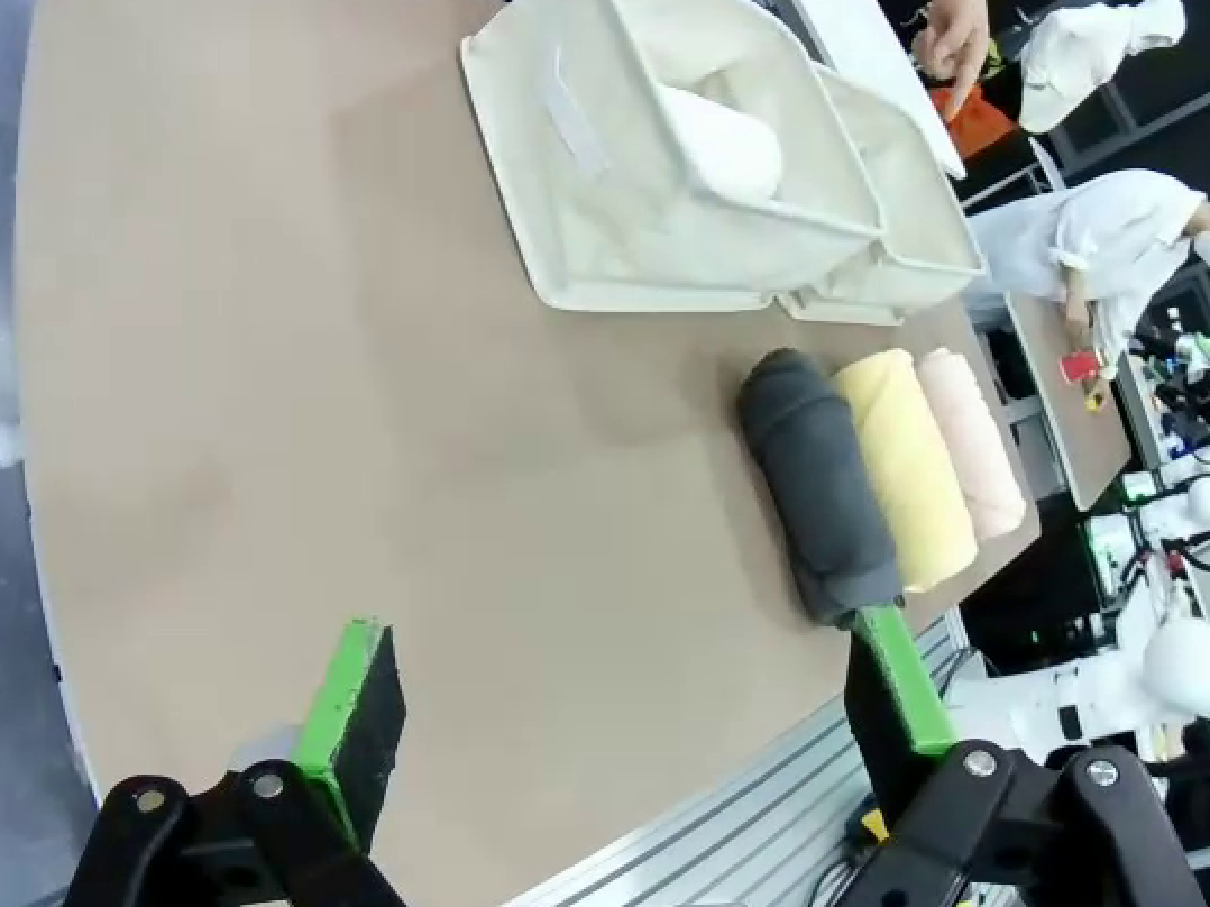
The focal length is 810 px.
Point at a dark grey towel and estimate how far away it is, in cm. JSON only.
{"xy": [795, 418], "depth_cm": 57.2}
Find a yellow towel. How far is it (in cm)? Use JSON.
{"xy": [905, 452], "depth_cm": 68.9}
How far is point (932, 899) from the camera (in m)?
0.072
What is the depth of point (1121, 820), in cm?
7.8
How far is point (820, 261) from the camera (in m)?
0.610
